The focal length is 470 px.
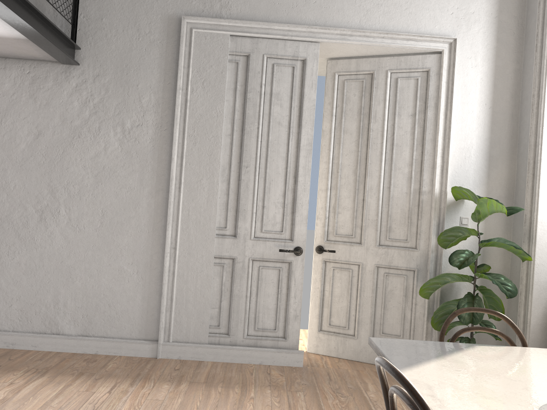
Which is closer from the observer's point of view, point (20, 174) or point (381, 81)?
point (20, 174)

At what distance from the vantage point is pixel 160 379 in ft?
11.6

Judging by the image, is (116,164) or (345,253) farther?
(345,253)

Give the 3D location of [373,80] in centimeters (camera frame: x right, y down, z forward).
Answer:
(92, -118, 437)

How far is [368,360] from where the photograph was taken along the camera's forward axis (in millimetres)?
4291

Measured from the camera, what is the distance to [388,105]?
14.2ft

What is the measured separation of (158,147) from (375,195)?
1.97 m

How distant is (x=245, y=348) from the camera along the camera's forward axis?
4055 millimetres

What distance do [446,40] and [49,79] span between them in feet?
11.3

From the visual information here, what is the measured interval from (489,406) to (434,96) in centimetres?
329

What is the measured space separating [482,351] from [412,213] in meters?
2.31

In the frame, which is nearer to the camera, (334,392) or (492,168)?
(334,392)

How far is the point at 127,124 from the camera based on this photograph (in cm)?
407

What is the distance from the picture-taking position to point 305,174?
162 inches

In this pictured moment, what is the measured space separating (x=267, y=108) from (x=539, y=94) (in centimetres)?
224

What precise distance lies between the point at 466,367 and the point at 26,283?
143 inches

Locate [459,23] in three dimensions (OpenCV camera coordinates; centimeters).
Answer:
(163, -163, 415)

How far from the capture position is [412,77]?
4252 millimetres

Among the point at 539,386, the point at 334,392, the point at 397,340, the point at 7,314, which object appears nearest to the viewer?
the point at 539,386

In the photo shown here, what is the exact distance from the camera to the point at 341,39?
4.11 meters

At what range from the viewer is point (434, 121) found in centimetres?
415

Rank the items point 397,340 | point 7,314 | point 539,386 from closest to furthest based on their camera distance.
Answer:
point 539,386 < point 397,340 < point 7,314

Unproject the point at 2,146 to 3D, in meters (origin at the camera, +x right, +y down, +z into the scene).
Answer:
(-2.31, -0.53, 4.04)
